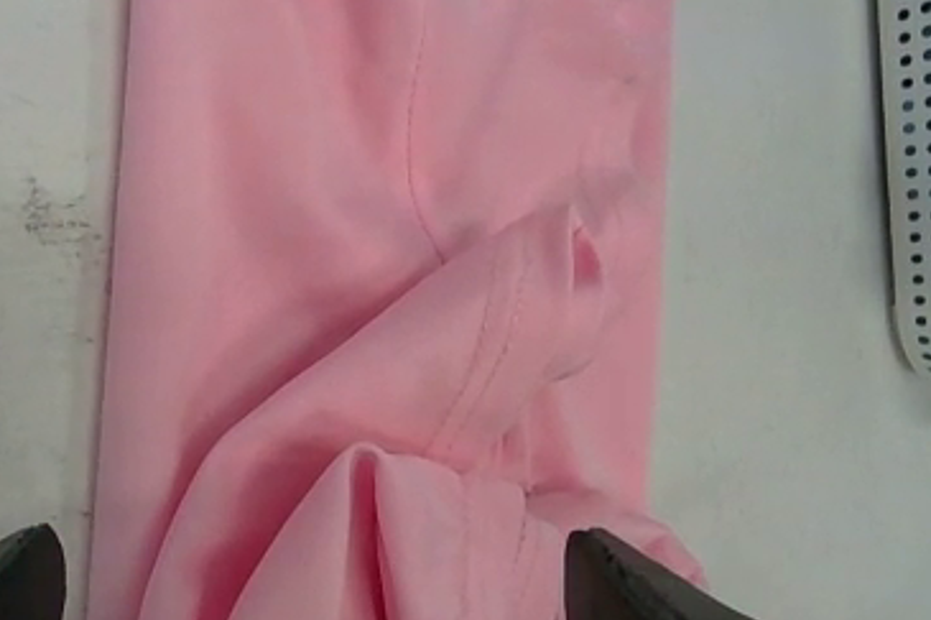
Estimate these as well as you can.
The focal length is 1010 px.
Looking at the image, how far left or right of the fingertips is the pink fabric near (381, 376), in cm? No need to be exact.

1 centimeter to the right.

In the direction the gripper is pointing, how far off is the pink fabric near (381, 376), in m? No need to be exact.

0.08 meters.

